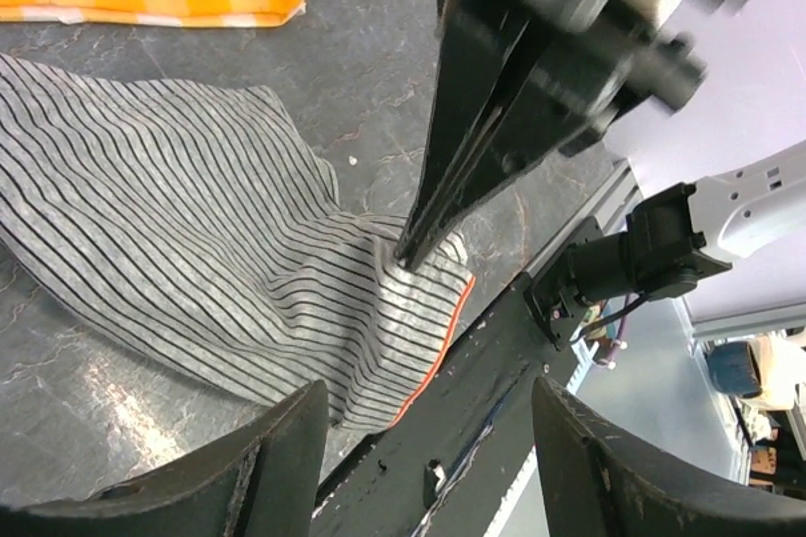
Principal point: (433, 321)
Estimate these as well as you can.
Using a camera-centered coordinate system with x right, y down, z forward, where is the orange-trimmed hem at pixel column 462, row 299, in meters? (0.014, -0.011, 0.246)
